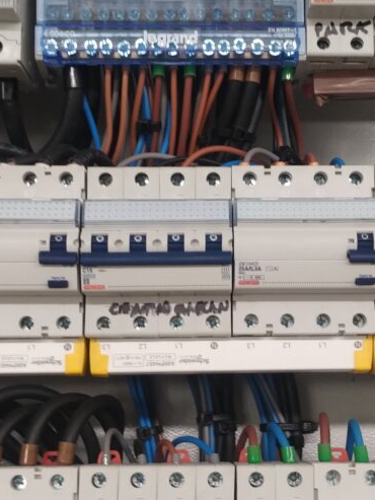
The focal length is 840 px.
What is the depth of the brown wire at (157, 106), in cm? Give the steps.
Edges: (160, 70), (154, 152)
True size: about 4.5 cm
Size in the image = sqrt((160 - 154)^2 + (152 - 70)^2) = 82 px
Depth = focal length * true size / size in the image = 840 * 4.5 / 82 = 46.1 cm
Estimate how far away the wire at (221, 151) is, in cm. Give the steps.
Edges: (182, 160), (246, 151)
True size: about 3.4 cm
Size in the image = sqrt((246 - 182)^2 + (160 - 151)^2) = 65 px
Depth = focal length * true size / size in the image = 840 * 3.4 / 65 = 43.9 cm
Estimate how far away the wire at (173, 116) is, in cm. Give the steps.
Edges: (174, 67), (173, 155)
True size: about 4.9 cm
Size in the image = sqrt((174 - 173)^2 + (155 - 67)^2) = 88 px
Depth = focal length * true size / size in the image = 840 * 4.9 / 88 = 46.8 cm
